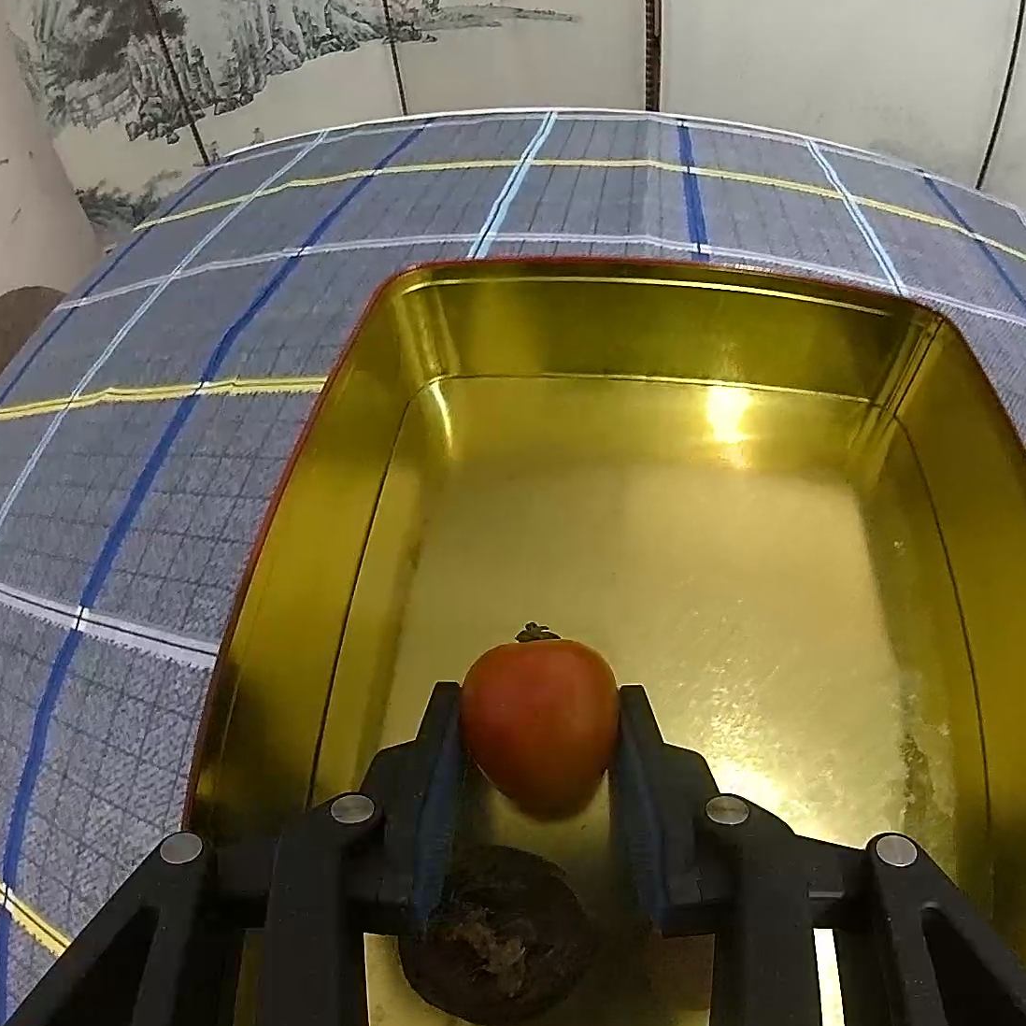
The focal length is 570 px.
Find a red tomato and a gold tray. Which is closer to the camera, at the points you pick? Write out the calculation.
Red tomato: at (541, 700), depth ≈ 10.0 cm
Gold tray: at (775, 493), depth ≈ 15.9 cm
Comparison: 10.0 < 15.9
Answer: red tomato
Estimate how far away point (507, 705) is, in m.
0.100
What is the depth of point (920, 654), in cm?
13.0
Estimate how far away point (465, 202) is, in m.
0.274
